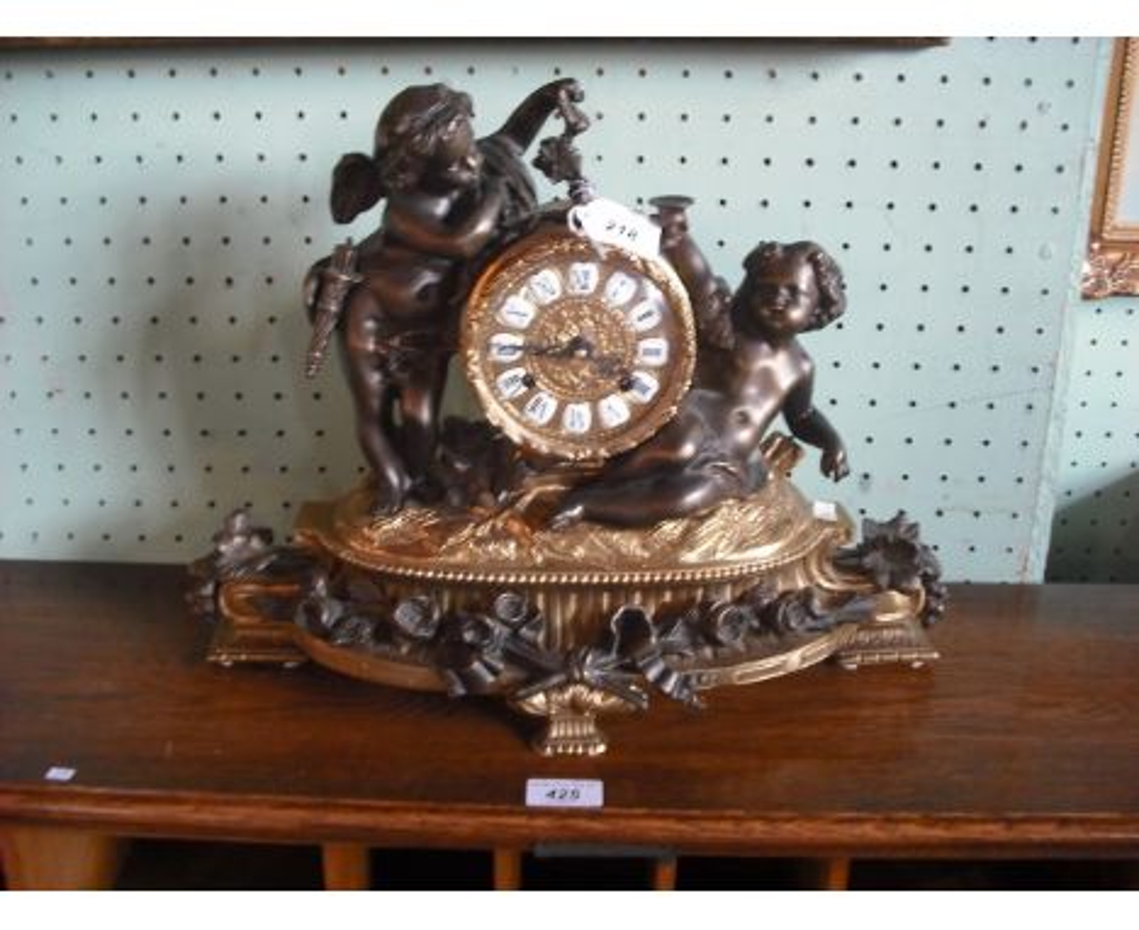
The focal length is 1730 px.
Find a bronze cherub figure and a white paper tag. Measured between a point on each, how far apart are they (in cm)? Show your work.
Bronze cherub figure: at (728, 393), depth ≈ 109.8 cm
White paper tag: at (616, 227), depth ≈ 103.0 cm
Difference in the image plane ≈ 12.0 cm
Depth difference = 109.8 − 103.0 = 6.8 cm
Distance = √(difference in the image plane² + depth difference²) = √(12.0² + 6.8²) = 13.8 cm
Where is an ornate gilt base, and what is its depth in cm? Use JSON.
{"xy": [573, 602], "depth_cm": 107.3}
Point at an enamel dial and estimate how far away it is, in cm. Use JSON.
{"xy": [578, 346], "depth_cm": 105.3}
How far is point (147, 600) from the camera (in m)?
1.243
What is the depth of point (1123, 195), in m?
1.292
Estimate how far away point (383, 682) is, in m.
1.084
